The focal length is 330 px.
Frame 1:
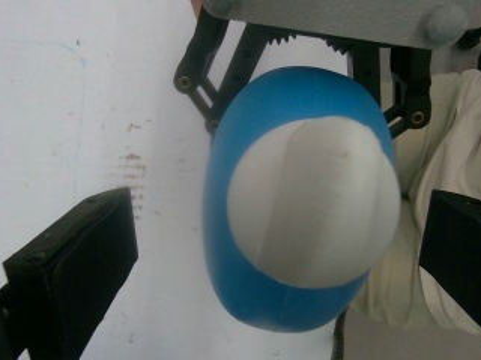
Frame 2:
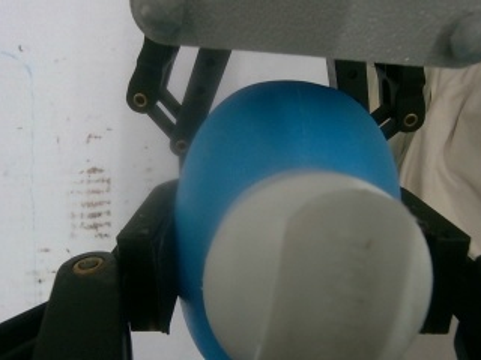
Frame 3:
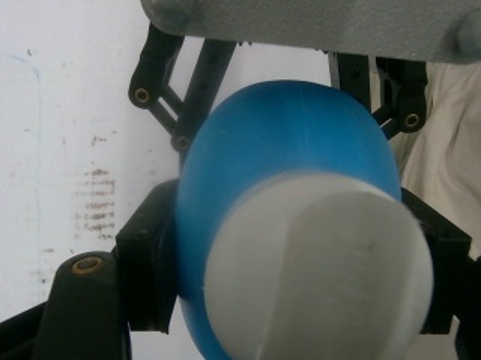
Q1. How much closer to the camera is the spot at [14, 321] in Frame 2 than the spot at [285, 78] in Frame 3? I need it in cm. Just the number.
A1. 28.0

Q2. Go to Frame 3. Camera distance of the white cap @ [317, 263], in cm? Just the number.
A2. 5.5

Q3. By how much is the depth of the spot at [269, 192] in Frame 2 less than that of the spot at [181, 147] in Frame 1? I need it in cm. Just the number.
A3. 30.3

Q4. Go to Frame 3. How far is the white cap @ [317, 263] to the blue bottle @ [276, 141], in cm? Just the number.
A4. 2.9

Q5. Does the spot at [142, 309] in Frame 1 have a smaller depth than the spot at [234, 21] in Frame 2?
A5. no

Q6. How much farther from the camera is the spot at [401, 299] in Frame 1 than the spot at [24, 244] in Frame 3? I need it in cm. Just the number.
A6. 12.5

